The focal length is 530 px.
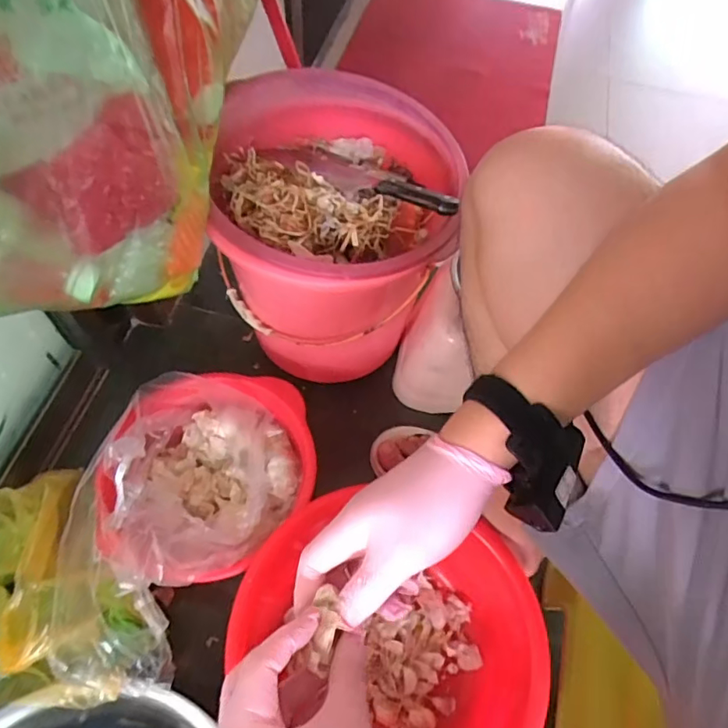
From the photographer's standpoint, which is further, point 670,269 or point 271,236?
point 271,236

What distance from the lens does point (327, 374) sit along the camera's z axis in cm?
84.2

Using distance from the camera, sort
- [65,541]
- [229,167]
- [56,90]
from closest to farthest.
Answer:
[56,90] < [65,541] < [229,167]

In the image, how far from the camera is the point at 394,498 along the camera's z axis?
12.47 inches

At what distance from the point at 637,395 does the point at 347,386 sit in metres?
0.517

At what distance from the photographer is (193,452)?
2.498 ft

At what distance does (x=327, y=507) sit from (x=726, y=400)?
446 mm

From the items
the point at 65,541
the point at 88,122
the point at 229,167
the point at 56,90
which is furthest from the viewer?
the point at 229,167

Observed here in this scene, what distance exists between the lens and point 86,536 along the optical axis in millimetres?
609

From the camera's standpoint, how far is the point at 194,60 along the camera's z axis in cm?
40.5

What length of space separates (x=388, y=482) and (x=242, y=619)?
1.245ft

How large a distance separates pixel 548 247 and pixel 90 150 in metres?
0.327

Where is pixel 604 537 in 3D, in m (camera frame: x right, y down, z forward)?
(0.189, 0.137, 0.419)

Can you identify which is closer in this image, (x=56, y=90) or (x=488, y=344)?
(x=56, y=90)

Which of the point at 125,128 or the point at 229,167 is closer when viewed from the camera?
the point at 125,128

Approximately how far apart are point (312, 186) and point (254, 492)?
399 millimetres

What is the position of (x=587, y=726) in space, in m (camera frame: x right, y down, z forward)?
(0.251, 0.406, 0.594)

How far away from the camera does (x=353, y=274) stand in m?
0.569

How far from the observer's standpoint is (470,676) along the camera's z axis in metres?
0.669

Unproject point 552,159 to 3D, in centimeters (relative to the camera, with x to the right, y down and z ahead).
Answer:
(14.8, -16.0, 41.8)

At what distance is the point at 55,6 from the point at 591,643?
76.3 cm

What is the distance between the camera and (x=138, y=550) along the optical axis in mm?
578

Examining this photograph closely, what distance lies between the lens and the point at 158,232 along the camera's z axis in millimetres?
420
